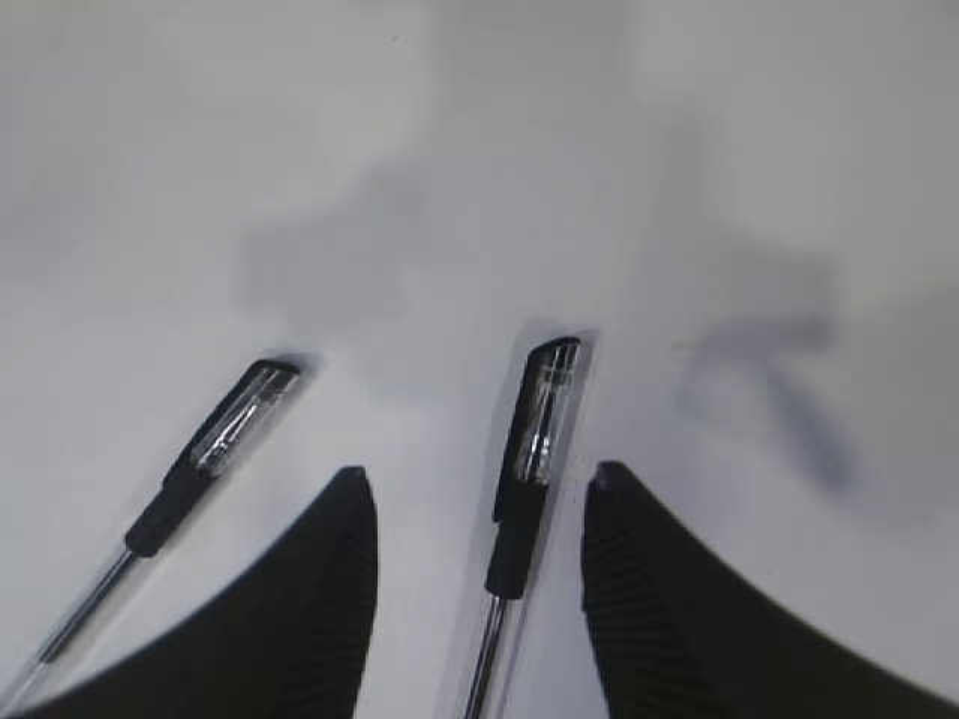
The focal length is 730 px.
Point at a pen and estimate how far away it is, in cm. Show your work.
Location: (212, 453)
Edges: (130, 526), (160, 549)
Span in pixels = √((160 − 130)² + (549 − 526)²) = 38 px
Real span ≈ 1.0 cm
Distance = focal length × real span ÷ span in pixels = 730 × 1.0 ÷ 38 = 19.2 cm
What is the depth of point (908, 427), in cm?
17.9
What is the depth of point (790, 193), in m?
0.19
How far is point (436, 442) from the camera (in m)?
0.20
